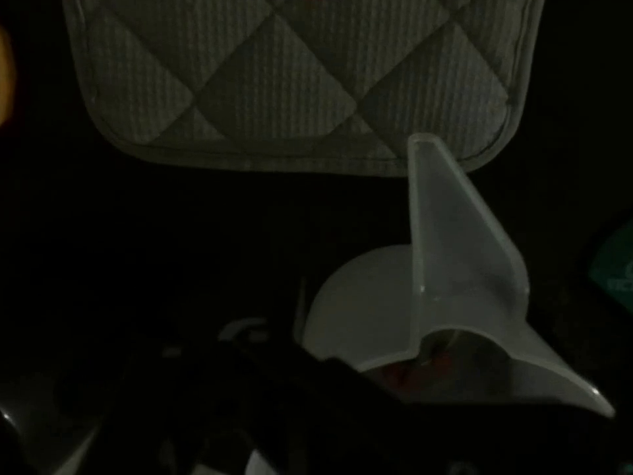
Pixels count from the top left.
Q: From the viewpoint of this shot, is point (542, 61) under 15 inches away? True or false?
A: True.
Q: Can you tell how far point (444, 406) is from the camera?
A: Roughly 92 millimeters.
